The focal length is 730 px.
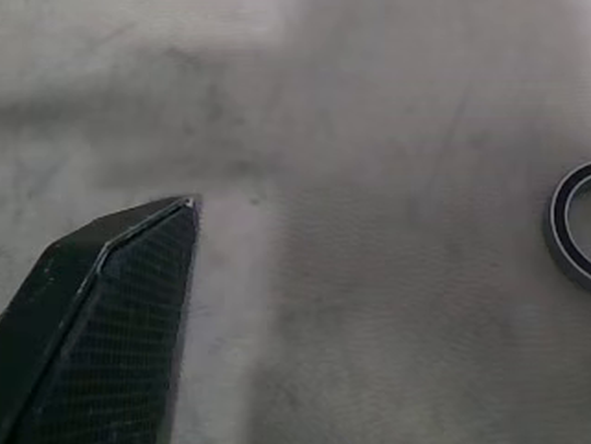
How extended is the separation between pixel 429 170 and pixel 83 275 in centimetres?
5.6

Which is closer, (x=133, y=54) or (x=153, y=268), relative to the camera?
(x=153, y=268)

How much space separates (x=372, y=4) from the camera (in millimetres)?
122

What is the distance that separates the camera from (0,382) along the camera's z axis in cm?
6.5

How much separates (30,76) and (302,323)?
59mm

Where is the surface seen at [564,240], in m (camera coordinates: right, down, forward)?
(0.038, 0.003, 0.101)

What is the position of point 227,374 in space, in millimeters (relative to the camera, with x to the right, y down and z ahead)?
(-9, 20, 101)

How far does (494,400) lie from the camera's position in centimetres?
9.7

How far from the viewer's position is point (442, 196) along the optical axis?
0.109 meters

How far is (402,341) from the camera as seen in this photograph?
0.101 m

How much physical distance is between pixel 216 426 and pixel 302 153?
0.135 feet

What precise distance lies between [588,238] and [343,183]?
0.037 m

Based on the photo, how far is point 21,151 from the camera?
0.375 feet

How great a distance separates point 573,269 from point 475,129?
27 millimetres

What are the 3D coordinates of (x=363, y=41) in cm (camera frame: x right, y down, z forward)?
(1.1, -3.0, 12.0)

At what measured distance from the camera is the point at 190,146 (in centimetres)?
11.4

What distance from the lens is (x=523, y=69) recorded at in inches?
4.57

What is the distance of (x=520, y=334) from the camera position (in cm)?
10.0
